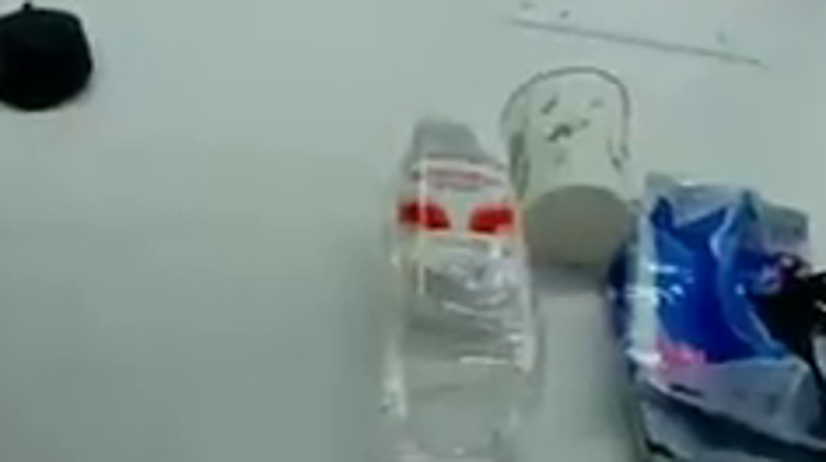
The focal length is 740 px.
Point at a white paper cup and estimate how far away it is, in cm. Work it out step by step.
Position in the image: (565, 127)
Edge pixels: (563, 71), (571, 264)
Span in pixels = sqrt((571 - 563)**2 + (264 - 71)**2) = 193 px
Physical span ~ 9.8 cm
Depth = focal length * physical span / span in pixels = 740 * 9.8 / 193 = 37.6 cm
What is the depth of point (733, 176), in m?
0.483
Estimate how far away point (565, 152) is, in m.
0.340
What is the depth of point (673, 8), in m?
0.742
